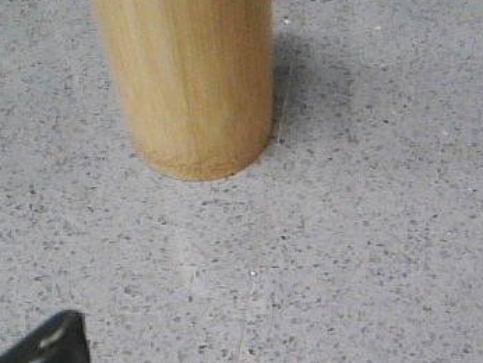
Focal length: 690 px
How far is the bamboo cylinder at pixel (179, 21) in front of your fingers, counting only the direction they point?
Answer: 7 in
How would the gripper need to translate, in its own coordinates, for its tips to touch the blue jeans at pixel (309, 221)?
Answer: can't see any blue jeans
